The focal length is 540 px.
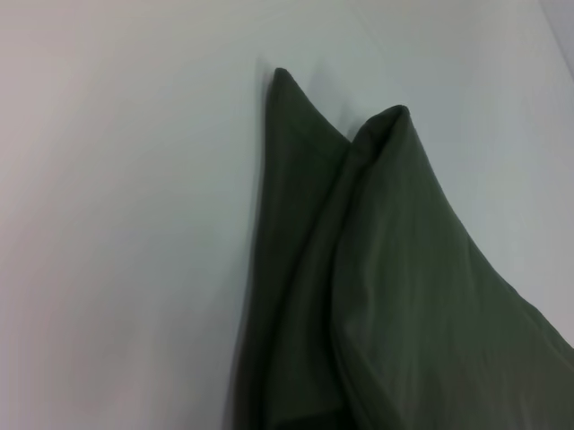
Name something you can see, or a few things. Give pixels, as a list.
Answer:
- shirt (404, 296)

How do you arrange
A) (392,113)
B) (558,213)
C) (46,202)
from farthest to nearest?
(558,213) → (392,113) → (46,202)

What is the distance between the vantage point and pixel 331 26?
320mm

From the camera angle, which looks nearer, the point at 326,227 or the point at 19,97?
the point at 19,97

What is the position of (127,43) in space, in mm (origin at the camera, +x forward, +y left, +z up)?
(193, 54, 62)

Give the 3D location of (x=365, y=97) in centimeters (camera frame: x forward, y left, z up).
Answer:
(33.4, -5.1, 7.5)

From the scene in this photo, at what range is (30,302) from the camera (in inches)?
5.71

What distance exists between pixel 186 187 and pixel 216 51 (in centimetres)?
6.8

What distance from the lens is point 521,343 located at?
43.5 centimetres

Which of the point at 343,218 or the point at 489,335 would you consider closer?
the point at 343,218

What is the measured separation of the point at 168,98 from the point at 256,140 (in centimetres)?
4.9

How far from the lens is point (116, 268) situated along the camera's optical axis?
168 millimetres

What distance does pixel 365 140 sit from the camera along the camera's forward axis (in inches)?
11.38

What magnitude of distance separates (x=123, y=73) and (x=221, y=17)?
0.228ft

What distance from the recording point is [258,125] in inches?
9.56

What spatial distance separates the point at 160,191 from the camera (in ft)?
0.620

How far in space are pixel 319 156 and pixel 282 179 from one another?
3.5 cm

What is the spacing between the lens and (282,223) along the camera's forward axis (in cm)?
23.5
